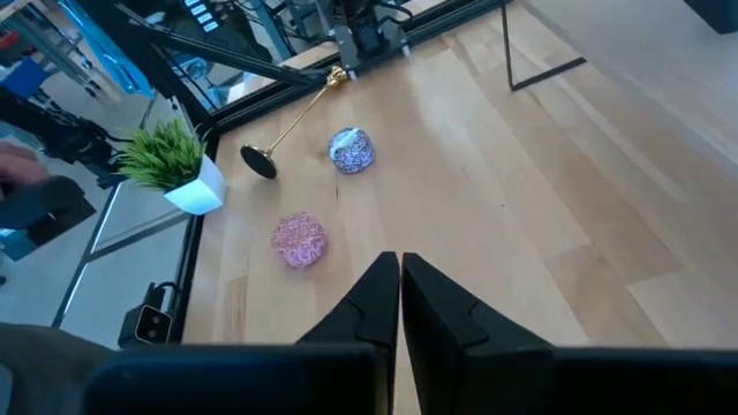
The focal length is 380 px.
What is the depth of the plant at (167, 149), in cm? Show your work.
Physical size: about 10.0 cm
Endpoints: (146, 187), (181, 126)
Size in the image = sqrt((181 - 146)^2 + (187 - 126)^2) = 70 px
Distance from the camera = focal length * physical size / size in the image = 380 * 10.0 / 70 = 54.3 cm
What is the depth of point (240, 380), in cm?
3.4
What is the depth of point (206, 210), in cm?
59.5
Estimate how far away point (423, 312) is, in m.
0.079
